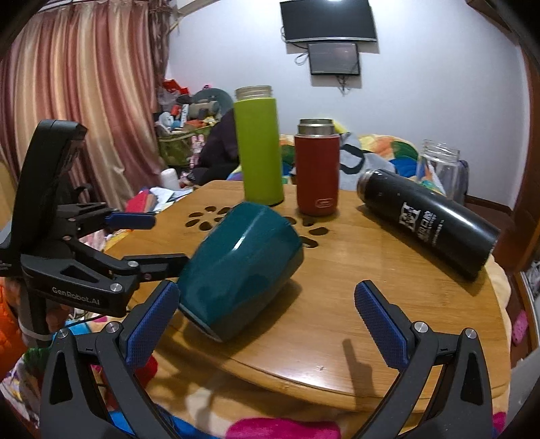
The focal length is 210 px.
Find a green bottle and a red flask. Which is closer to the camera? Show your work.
Green bottle: pixel (255, 111), depth ≈ 24.9 cm
Red flask: pixel (316, 140), depth ≈ 22.5 cm
Depths: 22.5 < 24.9
Closer: red flask
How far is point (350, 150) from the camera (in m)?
0.559
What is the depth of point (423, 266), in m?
0.170
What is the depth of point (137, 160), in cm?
156.1
